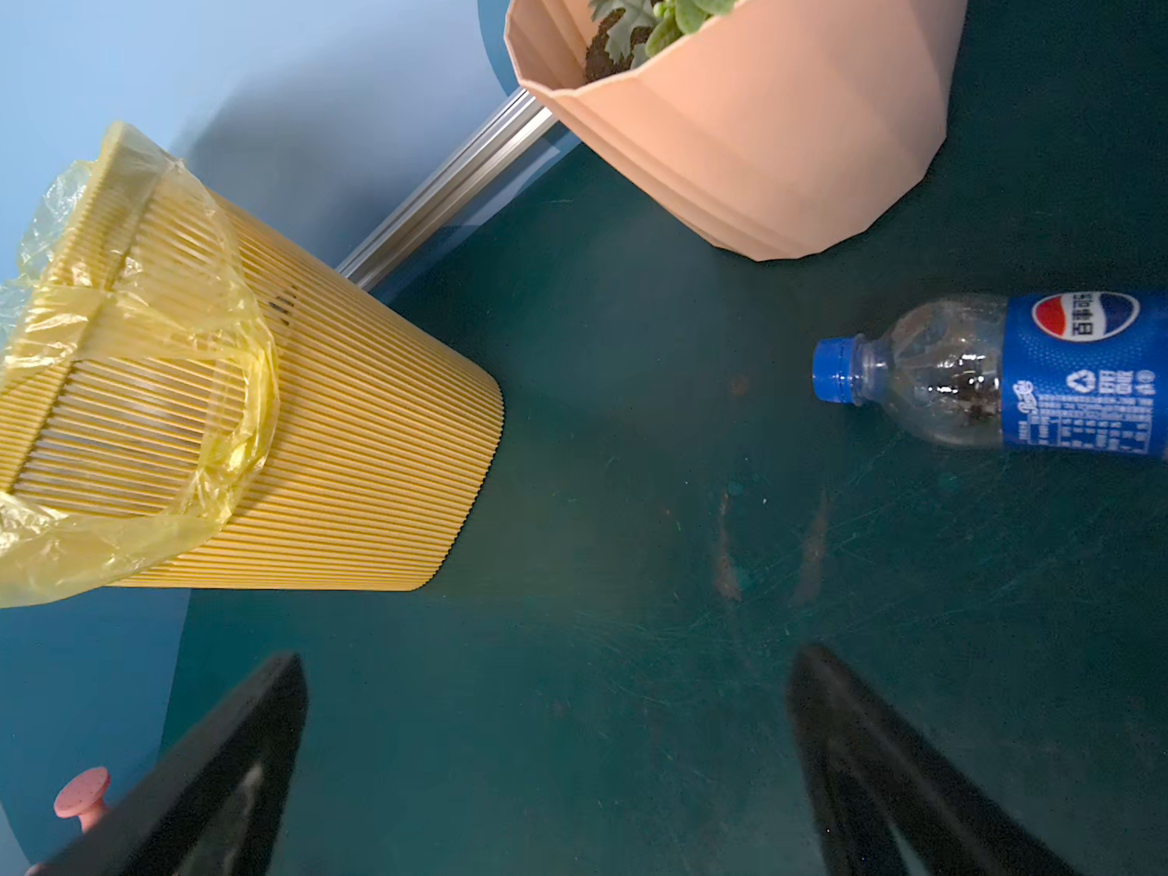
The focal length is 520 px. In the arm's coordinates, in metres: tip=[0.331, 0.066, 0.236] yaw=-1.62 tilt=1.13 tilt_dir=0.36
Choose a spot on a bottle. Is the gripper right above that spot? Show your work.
Bottle: pixel (1141, 374)
Spot straight below the gripper: (838, 681)
Gap right in the picture: about 0.126 m
Gap up in the picture: about 0.080 m
Picture right, in the arm's axes = (cos(yaw), sin(yaw)) = (cos(-1.62), sin(-1.62)) = (-0.049, -0.999)
Picture up, in the arm's axes = (-sin(yaw), cos(yaw)) = (0.999, -0.049)
Move = gap right * picture right + gap up * picture up = 0.126 * (-0.049, -0.999) + 0.080 * (0.999, -0.049) = (0.074, -0.130) m
Target = tip + move = (0.331, 0.066) + (0.074, -0.130) = (0.405, -0.064) m
Distance to move = sqrt(0.074^2 + (-0.130)^2) = 0.150 m
Lined up (within 0.02 m)? 0.150 >= 0.02, so no
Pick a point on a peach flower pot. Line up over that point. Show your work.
Peach flower pot: pixel (776, 127)
Spot straight below the gripper: (838, 681)
Gap right in the picture: about 0.057 m (as if seen from straight overhead; perspective puts the point's pixel left of the landing spot)
Gap up in the picture: about 0.189 m
Picture right, in the arm's axes = (cos(yaw), sin(yaw)) = (cos(-1.62), sin(-1.62)) = (-0.049, -0.999)
Picture up, in the arm's axes = (-sin(yaw), cos(yaw)) = (0.999, -0.049)
Move = gap right * picture right + gap up * picture up = 0.057 * (-0.049, -0.999) + 0.189 * (0.999, -0.049) = (0.186, -0.066) m
Target = tip + move = (0.331, 0.066) + (0.186, -0.066) = (0.517, 0.000) m
Distance to move = sqrt(0.186^2 + (-0.066)^2) = 0.197 m
Lined up to begin with (within 0.02 m)? 0.197 >= 0.02, so no
